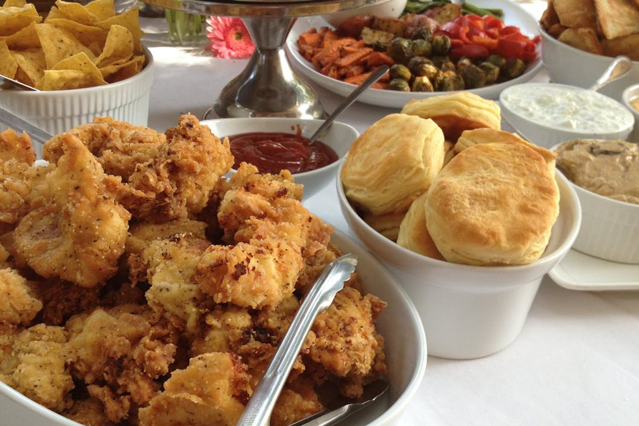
Question: Which of the white round bowl at (469, 288) and the ketchup bowl at (287, 146) is at the front, depth-wise?
Answer: the white round bowl

Question: Which of the bowl of biscuits at (460, 217) and the metal serving tongs at (274, 379) is at the front, depth-wise?
Answer: the metal serving tongs

Question: Which of the surface at (627, 196) and the fried chicken piece at (73, 223) is at the front, depth-wise?
Answer: the fried chicken piece at (73, 223)

